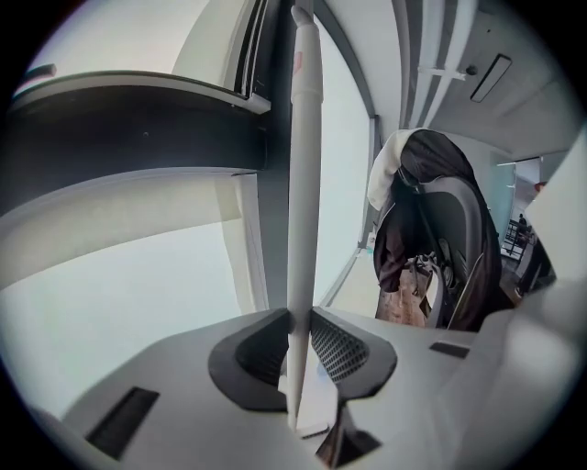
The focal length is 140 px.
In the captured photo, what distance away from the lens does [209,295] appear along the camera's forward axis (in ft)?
0.741

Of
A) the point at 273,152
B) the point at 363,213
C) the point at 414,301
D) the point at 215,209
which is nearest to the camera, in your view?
the point at 273,152

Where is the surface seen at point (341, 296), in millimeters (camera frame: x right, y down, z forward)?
(341, 434, 954)

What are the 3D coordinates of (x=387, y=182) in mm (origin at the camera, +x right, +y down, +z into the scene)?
(297, -179, 382)

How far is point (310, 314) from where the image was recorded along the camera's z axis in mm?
98

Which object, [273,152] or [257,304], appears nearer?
[273,152]

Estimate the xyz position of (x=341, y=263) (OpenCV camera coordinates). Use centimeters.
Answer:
(40.1, 23.0, 115.8)

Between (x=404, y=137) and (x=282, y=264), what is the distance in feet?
1.497

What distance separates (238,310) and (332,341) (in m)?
0.290

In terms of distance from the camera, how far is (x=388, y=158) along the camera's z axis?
1.105ft

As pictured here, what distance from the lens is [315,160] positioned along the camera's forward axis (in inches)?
3.21

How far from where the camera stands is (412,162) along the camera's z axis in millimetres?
277

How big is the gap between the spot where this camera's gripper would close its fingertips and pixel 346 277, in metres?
1.180

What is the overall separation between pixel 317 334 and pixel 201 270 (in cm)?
21.1

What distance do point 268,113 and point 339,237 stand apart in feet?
2.754

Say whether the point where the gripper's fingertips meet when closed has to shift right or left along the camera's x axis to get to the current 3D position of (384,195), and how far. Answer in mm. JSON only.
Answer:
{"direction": "right", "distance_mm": 305}

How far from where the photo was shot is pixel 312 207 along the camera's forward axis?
0.087 meters

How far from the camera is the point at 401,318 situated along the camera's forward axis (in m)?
0.788

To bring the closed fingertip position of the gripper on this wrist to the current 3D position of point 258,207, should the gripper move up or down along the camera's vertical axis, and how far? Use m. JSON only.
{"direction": "up", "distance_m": 0.105}

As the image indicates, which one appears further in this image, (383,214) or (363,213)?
(363,213)

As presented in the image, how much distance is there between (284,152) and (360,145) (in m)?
1.204

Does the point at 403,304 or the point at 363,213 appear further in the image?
the point at 363,213

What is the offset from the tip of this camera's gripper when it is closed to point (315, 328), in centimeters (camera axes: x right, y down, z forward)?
(0.8, 1.6, -1.6)

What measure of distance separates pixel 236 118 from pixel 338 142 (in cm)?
61.9

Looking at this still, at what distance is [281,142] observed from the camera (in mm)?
170

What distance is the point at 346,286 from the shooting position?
105.1 cm

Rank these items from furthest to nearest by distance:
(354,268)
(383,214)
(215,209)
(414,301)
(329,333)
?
(354,268) → (414,301) → (383,214) → (215,209) → (329,333)
